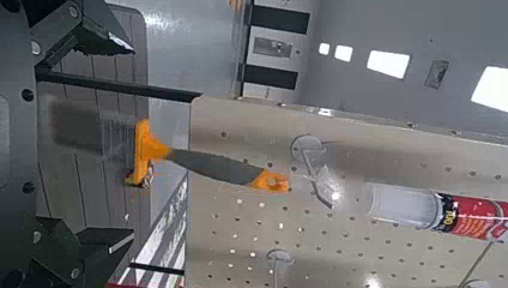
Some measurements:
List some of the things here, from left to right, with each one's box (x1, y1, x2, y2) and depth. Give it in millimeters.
1. beige pegboard: [186, 97, 508, 288]; 351 mm
2. metal pegboard hook: [291, 134, 334, 209]; 293 mm
3. red and white tube: [365, 182, 508, 242]; 206 mm

